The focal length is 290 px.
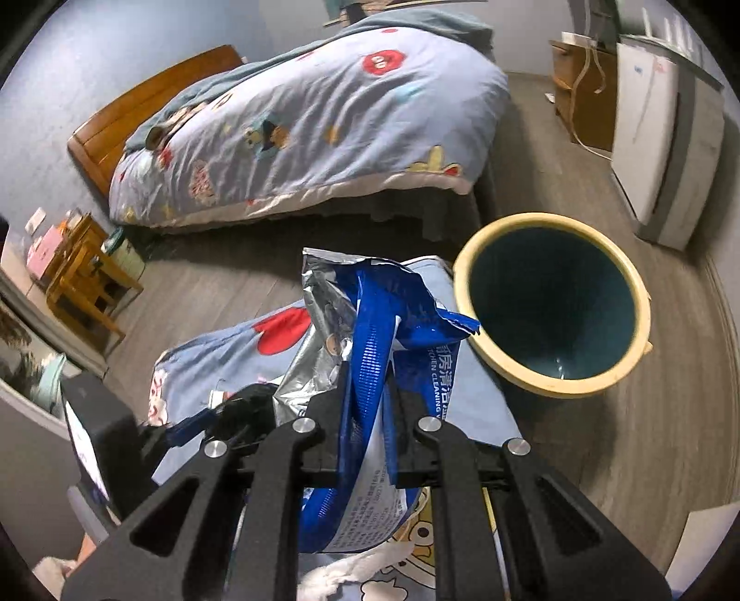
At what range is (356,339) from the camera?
4.82 inches

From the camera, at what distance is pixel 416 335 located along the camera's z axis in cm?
14.4

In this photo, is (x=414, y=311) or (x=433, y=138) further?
(x=433, y=138)

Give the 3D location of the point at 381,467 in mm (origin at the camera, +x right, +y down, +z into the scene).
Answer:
(6, 62, 95)

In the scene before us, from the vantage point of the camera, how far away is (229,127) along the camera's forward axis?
567mm

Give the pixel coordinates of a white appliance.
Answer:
(657, 153)

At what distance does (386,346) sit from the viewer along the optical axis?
12.0cm

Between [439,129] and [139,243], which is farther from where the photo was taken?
[139,243]

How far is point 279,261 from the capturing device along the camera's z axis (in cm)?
85.3

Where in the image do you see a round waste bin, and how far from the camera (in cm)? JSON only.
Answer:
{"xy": [551, 301], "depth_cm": 40.9}

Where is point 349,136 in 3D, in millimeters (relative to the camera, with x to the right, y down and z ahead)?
(-29, -288, 433)

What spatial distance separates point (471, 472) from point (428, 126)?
0.378 meters

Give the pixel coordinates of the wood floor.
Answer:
(648,416)

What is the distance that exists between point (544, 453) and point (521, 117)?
5.170ft

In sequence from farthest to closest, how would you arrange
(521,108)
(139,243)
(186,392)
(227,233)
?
(139,243)
(521,108)
(227,233)
(186,392)

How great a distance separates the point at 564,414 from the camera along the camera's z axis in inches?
15.60

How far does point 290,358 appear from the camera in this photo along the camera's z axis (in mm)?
349

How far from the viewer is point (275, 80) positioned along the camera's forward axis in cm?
48.0

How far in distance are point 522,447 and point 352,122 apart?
50.1cm

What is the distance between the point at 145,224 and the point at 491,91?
150.0 cm
